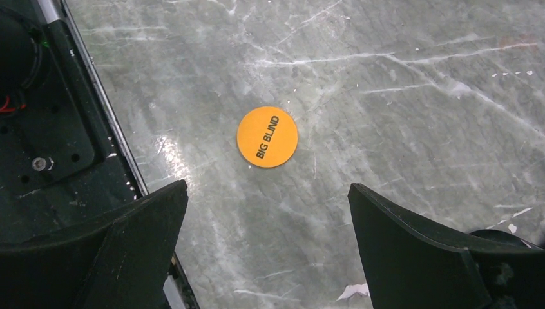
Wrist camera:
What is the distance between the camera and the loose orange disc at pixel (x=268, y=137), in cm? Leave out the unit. 22.0
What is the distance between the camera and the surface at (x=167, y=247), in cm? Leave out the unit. 12.4
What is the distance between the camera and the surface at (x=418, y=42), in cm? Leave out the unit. 22.4
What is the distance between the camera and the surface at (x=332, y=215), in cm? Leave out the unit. 22.1
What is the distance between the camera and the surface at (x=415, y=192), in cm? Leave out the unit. 22.2
